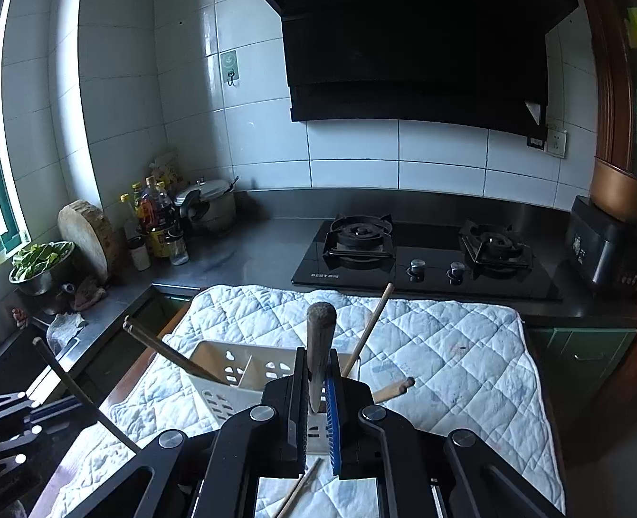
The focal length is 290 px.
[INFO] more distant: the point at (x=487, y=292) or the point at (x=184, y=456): The point at (x=487, y=292).
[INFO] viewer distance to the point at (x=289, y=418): 79 millimetres.
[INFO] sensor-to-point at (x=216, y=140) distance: 1091 millimetres.
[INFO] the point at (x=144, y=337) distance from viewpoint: 239 millimetres.
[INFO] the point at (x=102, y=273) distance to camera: 759 millimetres.
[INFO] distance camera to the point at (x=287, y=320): 578 millimetres.
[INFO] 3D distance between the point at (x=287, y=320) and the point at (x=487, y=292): 494 millimetres.
